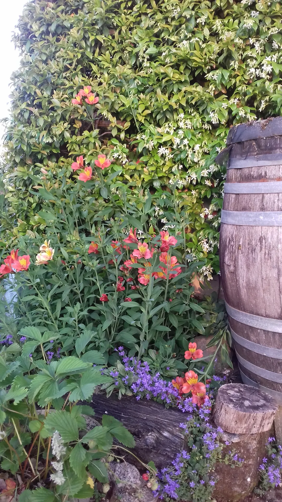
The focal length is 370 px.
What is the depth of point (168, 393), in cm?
127.0
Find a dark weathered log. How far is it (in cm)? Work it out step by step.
Location: (145, 426)
Edge pixels: (94, 394), (179, 449)
Size in the image = sqrt((179 - 94)^2 + (449 - 394)^2) = 101 px
True size ≈ 33.0 cm
Distance from the camera = focal length * true size / size in the image = 370 * 33.0 / 101 = 120.9 cm
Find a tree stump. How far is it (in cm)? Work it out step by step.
Location: (244, 409)
Edge pixels: (214, 404), (274, 414)
Size in the image = sqrt((274 - 214)^2 + (414 - 404)^2) = 61 px
True size ≈ 18.7 cm
Distance from the camera = focal length * true size / size in the image = 370 * 18.7 / 61 = 113.4 cm
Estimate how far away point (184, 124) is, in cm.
168.2
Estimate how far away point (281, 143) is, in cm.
115.1
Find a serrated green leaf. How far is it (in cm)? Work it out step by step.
Location: (62, 425)
Edge pixels: (47, 416), (78, 435)
Size in the image = sqrt((78 - 47)^2 + (435 - 416)^2) = 36 px
True size ≈ 8.5 cm
Distance from the camera = focal length * true size / size in the image = 370 * 8.5 / 36 = 87.4 cm
